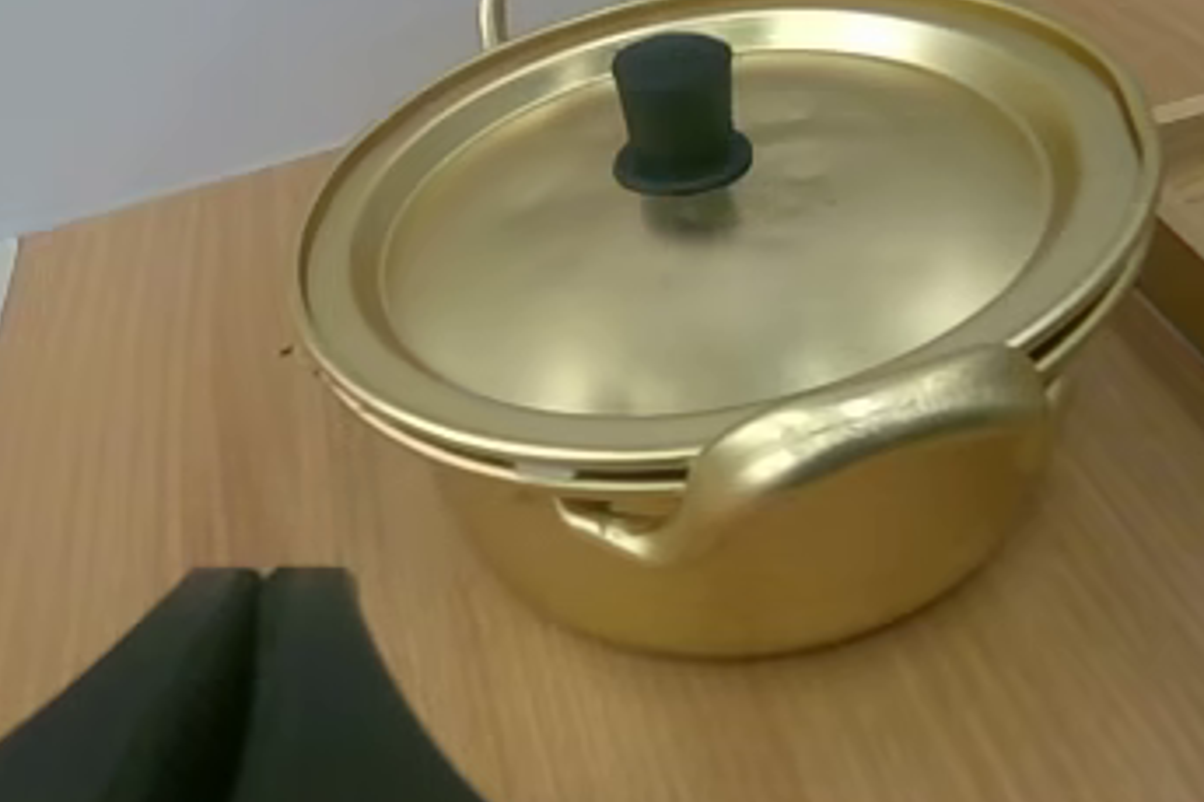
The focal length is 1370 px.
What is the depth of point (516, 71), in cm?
33.7
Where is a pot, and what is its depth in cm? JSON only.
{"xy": [726, 278], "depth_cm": 24.6}
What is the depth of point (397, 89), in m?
0.49
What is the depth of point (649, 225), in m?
0.26
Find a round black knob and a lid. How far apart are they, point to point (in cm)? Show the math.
Round black knob: pixel (673, 78), depth ≈ 25.7 cm
Lid: pixel (624, 236), depth ≈ 26.3 cm
Offset across the image ≈ 3.1 cm
Depth offset = 26.3 - 25.7 = 0.6 cm
Distance = √(offset across the image² + depth offset²) = √(3.1² + 0.6²) = 3.2 cm
